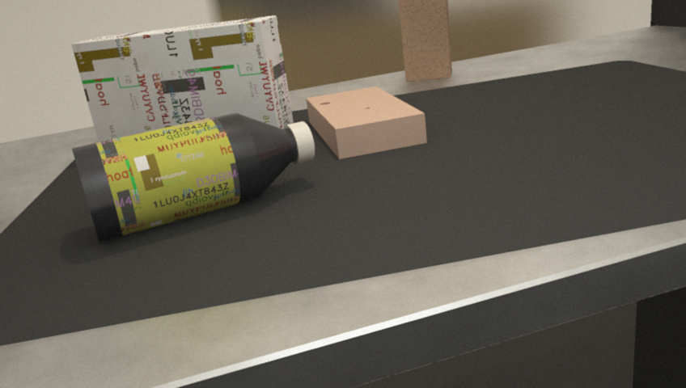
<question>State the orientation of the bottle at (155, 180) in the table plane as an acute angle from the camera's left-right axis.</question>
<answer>26 deg</answer>
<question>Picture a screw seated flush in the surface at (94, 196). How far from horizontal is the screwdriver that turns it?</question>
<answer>12 deg</answer>
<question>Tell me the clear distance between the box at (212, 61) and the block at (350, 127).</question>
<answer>2.2 centimetres</answer>
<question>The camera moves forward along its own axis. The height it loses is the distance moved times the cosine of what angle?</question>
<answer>70 deg</answer>
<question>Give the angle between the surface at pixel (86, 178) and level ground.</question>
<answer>56 deg</answer>
